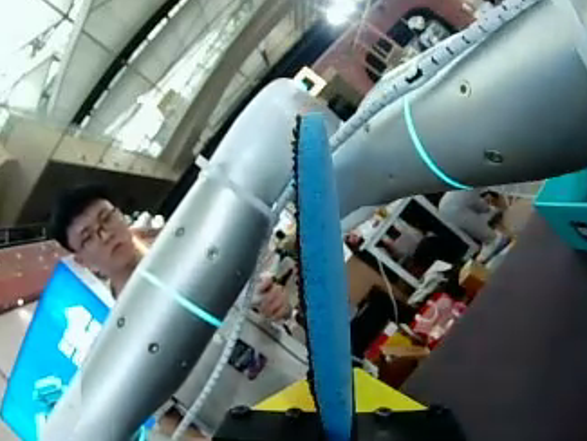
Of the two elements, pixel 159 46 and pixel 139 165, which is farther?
pixel 139 165

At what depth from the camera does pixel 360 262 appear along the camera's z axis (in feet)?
8.913

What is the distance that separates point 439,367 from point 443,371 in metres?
0.025

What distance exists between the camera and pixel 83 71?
4812 mm

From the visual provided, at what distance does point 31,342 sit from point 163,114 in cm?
605.9

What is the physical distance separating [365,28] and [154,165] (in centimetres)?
467.9

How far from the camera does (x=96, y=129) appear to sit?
557.3 centimetres

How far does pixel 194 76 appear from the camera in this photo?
6.673 meters

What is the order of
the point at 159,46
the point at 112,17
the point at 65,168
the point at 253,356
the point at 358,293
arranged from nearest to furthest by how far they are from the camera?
the point at 253,356 → the point at 358,293 → the point at 112,17 → the point at 65,168 → the point at 159,46

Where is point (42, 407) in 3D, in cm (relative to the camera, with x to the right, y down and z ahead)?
(-113.9, 79.4, 125.9)

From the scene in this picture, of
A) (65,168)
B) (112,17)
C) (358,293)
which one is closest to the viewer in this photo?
(358,293)

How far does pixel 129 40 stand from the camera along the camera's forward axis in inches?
205.78

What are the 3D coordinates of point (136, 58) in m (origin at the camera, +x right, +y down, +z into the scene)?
(-2.626, -2.617, 5.455)

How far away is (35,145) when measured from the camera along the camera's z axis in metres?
4.473

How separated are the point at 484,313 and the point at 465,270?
4.283 ft

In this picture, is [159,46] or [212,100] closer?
[159,46]

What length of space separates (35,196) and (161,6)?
139.61 inches

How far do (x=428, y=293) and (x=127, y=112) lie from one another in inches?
228.33

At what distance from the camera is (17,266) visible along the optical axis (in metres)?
3.140

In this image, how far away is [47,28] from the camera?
3782 mm

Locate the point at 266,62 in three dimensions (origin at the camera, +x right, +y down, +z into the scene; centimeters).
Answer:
(-60.4, -316.9, 719.5)

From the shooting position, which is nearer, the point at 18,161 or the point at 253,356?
the point at 253,356

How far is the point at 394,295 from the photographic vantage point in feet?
8.345
